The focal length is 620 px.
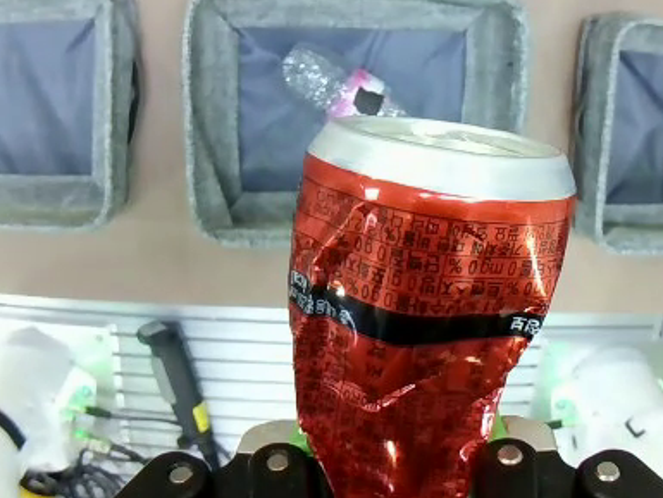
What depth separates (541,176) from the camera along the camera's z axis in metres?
0.09

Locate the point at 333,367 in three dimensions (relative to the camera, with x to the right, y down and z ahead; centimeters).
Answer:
(0.0, 2.0, 10.6)

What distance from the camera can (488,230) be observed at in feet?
0.31

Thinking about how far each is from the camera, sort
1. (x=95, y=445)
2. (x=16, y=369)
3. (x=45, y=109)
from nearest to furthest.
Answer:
1. (x=45, y=109)
2. (x=16, y=369)
3. (x=95, y=445)

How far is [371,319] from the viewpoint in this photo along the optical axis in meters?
0.10

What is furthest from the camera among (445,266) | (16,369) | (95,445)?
(95,445)

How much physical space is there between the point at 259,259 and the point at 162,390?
0.29m

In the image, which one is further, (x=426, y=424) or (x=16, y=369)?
(x=16, y=369)

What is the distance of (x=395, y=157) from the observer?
0.09 m

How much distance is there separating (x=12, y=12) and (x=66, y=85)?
96 millimetres

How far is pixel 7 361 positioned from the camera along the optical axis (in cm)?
74.1

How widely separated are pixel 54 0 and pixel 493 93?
16.99 inches

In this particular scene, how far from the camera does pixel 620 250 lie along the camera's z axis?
0.54 m

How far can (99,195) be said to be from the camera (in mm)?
591

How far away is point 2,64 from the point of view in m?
0.55

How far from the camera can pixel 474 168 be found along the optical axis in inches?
3.60

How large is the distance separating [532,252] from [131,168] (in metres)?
0.55

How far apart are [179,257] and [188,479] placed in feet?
1.76

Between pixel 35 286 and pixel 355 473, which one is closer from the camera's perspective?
pixel 355 473

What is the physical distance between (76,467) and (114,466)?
2.46 inches

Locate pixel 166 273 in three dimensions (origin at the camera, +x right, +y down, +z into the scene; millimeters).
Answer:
(-171, 25, 629)

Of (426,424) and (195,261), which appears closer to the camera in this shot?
(426,424)

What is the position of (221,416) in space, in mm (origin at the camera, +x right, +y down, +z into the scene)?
(-156, 235, 852)
